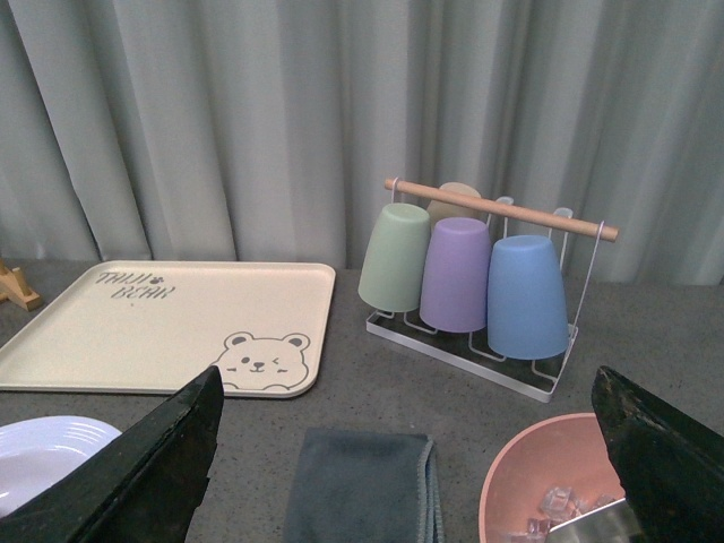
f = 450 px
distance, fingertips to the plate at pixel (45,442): 422mm
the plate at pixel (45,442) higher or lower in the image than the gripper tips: lower
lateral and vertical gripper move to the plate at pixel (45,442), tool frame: 284mm to the left and 250mm down
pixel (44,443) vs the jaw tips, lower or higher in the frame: lower
